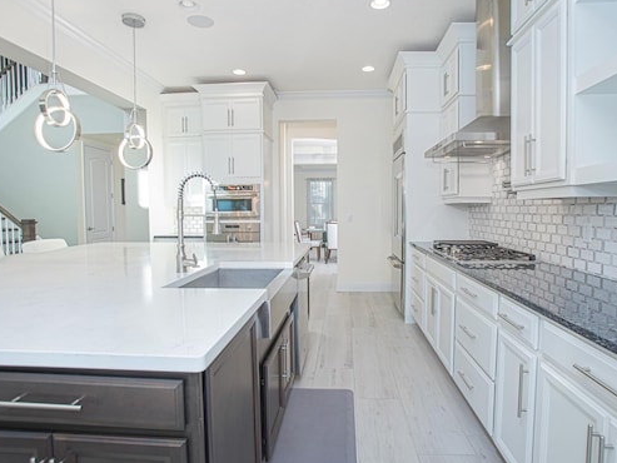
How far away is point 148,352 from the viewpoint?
860 millimetres

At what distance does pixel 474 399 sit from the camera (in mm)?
1950

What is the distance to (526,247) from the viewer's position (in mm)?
2524

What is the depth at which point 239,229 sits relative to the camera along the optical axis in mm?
5067

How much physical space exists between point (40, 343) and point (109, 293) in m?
0.51

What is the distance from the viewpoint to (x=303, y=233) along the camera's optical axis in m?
10.7

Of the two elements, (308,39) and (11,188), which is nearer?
(308,39)

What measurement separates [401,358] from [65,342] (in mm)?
2607

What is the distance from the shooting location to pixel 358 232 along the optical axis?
5413mm

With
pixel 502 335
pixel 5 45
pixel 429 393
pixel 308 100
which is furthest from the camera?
pixel 308 100

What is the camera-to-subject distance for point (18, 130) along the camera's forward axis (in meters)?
6.54

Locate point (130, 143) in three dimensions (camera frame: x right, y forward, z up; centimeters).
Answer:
(-169, 355, 84)

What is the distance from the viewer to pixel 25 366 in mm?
876

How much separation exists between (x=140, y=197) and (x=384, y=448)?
16.1 ft

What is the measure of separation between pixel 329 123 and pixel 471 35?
9.23 feet

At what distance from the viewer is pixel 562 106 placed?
5.19 feet

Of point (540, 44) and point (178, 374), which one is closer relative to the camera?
point (178, 374)

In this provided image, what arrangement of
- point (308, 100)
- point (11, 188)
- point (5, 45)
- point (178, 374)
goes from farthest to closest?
point (11, 188), point (308, 100), point (5, 45), point (178, 374)

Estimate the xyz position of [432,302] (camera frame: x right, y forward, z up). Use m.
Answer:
(1.00, 2.87, -0.57)

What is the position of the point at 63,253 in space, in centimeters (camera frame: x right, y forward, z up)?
(-170, 260, -15)

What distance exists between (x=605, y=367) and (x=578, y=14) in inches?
56.8

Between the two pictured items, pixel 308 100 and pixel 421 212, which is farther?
pixel 308 100

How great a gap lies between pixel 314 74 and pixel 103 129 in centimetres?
404
